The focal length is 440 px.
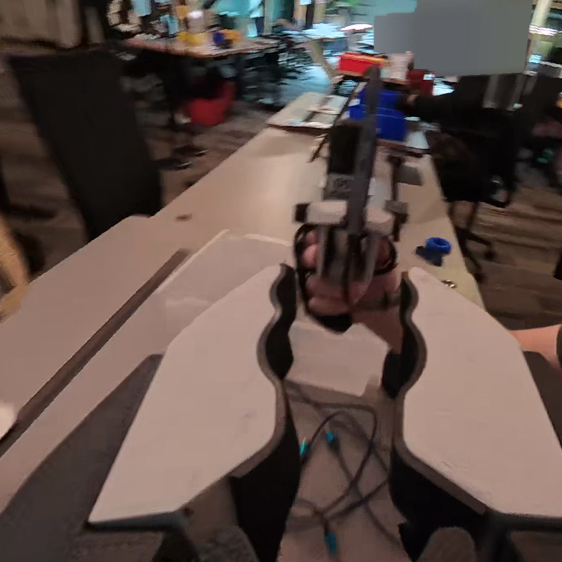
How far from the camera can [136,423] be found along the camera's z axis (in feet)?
0.27

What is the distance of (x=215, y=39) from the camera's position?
5.14 meters

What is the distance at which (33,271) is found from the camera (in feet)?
6.95

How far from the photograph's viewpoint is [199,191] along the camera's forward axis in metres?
1.26

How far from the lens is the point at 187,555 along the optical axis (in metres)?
0.07

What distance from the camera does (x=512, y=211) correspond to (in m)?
3.50

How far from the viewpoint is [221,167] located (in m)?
1.47

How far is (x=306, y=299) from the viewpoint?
399 millimetres

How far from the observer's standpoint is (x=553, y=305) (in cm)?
218.3
